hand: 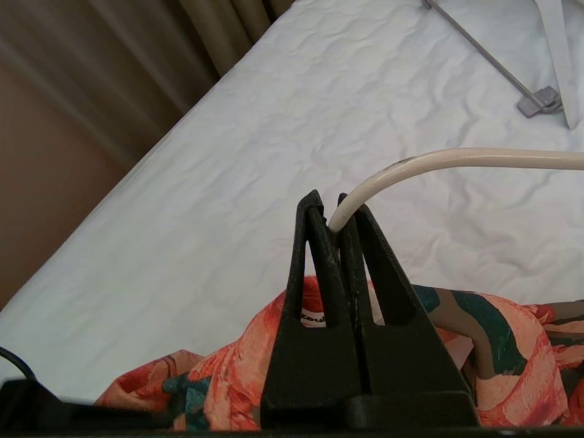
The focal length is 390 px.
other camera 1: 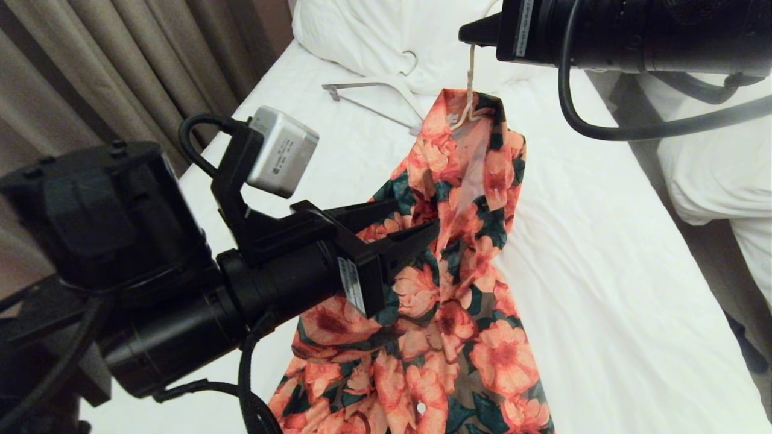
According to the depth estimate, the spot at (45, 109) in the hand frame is 1.33 m from the camera.
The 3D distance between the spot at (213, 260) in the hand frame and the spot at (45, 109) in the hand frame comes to 1.11 m.
